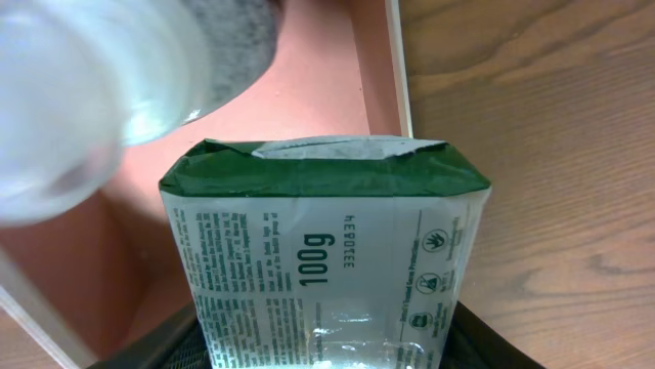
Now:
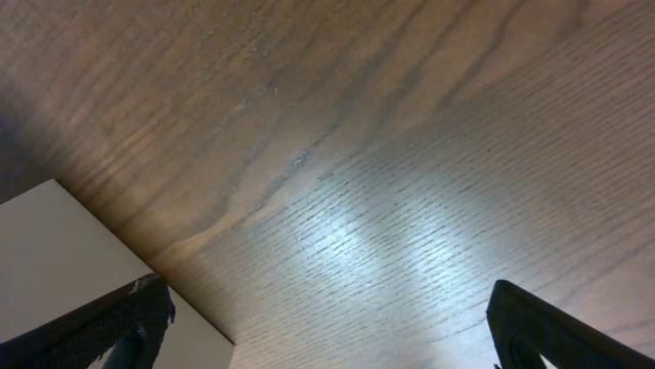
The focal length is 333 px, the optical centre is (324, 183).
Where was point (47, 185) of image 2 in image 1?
out of view
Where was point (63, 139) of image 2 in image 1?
out of view
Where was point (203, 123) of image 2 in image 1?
out of view
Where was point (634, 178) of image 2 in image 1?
out of view
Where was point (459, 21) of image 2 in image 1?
out of view
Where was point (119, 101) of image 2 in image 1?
out of view
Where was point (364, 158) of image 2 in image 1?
[632, 50]
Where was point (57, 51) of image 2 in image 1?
out of view
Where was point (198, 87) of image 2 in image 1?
out of view
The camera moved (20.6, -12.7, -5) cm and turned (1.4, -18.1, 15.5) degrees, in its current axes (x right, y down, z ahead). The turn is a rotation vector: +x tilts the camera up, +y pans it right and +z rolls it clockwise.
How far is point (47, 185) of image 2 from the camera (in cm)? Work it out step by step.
Match in image 1: out of view, so can't triangulate
Estimated depth ≈ 21.5 cm
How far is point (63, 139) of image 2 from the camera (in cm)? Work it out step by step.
Match in image 1: out of view, so can't triangulate
Estimated depth ≈ 20.8 cm
